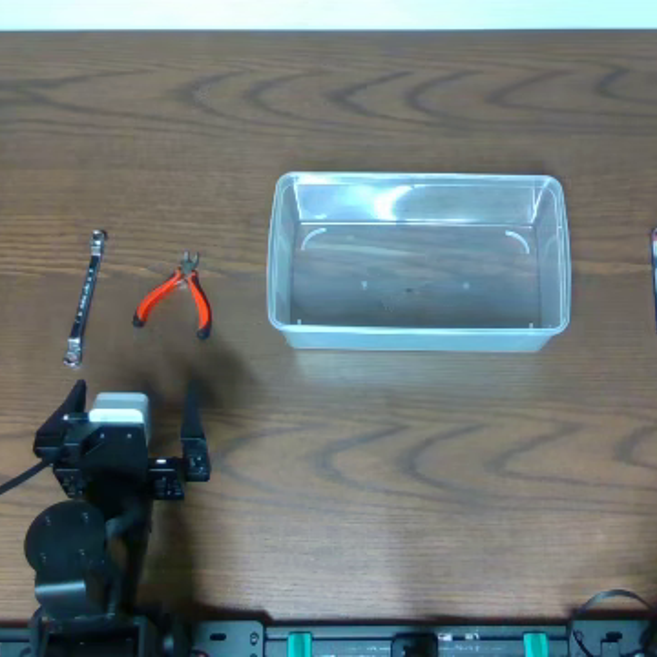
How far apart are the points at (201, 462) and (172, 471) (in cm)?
3.8
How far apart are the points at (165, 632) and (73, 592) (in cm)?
15.7
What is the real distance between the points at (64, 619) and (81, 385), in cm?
21.7
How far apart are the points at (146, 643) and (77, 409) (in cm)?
22.7
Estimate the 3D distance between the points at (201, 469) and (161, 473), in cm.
5.0
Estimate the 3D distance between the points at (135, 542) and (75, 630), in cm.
7.7
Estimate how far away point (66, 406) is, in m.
0.725
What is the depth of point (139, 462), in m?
0.698
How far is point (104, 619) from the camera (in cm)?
61.6
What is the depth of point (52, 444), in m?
0.695
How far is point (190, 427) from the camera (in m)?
0.718
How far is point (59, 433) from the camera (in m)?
0.697
